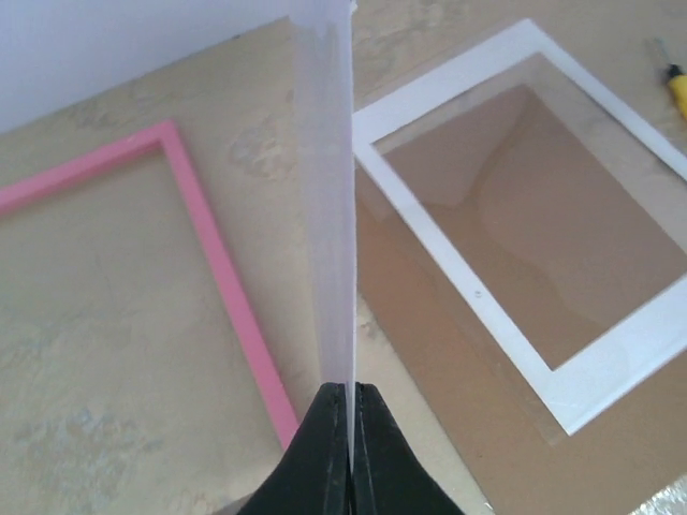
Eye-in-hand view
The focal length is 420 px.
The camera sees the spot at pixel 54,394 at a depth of 40.5 cm.
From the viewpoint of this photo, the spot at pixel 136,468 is 37.9 cm away.
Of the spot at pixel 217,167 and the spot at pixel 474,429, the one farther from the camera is the spot at pixel 217,167.
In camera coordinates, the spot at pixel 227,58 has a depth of 54.0 cm.
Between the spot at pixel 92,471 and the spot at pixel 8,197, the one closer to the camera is the spot at pixel 92,471.
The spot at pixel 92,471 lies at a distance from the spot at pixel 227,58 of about 48.8 cm.
